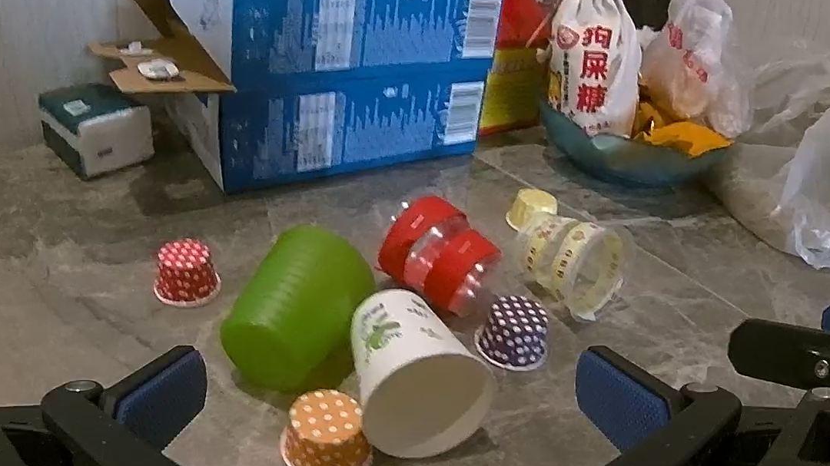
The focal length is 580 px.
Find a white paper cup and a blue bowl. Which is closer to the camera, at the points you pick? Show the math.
White paper cup: pixel (420, 382), depth ≈ 27.5 cm
Blue bowl: pixel (628, 152), depth ≈ 56.9 cm
Comparison: 27.5 < 56.9
Closer to the camera: white paper cup
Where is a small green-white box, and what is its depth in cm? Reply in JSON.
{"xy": [97, 133], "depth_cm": 52.4}
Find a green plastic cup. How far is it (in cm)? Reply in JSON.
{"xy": [297, 305], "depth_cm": 31.8}
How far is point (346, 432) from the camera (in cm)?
27.3
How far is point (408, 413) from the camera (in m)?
0.281
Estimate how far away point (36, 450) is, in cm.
7.9
